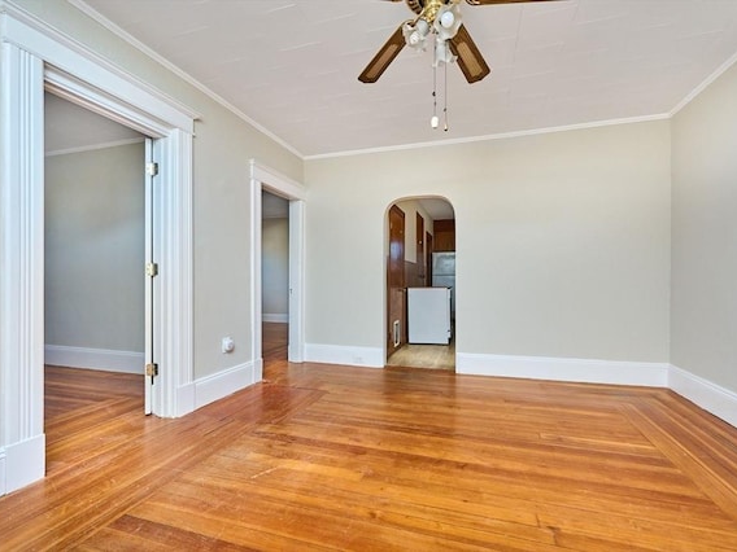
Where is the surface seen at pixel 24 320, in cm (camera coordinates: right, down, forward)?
(-161, 21, 168)

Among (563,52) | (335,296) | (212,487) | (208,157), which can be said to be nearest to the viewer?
(212,487)

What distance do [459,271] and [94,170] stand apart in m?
3.98

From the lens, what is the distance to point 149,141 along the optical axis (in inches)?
101

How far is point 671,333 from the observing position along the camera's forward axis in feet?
9.91

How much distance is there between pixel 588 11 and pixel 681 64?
105 cm

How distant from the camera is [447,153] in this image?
12.1 ft

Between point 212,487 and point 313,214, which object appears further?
point 313,214

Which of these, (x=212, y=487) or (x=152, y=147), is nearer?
(x=212, y=487)

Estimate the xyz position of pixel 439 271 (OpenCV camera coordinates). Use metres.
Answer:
(1.74, -0.12, 8.40)

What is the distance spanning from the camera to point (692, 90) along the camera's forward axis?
2603mm

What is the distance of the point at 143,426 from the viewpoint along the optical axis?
2.36 m

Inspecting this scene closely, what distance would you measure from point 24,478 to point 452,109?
11.7ft

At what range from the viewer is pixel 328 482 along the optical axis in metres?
1.68

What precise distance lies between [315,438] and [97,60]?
99.3 inches

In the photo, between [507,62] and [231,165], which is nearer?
[507,62]

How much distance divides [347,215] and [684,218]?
3.17 metres

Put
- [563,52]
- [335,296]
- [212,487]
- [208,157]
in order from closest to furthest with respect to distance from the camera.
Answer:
[212,487]
[563,52]
[208,157]
[335,296]

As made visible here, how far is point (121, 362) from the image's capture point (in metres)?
3.67

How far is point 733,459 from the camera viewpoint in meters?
1.84

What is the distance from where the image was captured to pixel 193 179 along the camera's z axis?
2.69 meters

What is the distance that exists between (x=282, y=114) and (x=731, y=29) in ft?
10.2

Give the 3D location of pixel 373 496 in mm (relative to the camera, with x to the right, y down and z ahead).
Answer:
(24, 995, 1563)
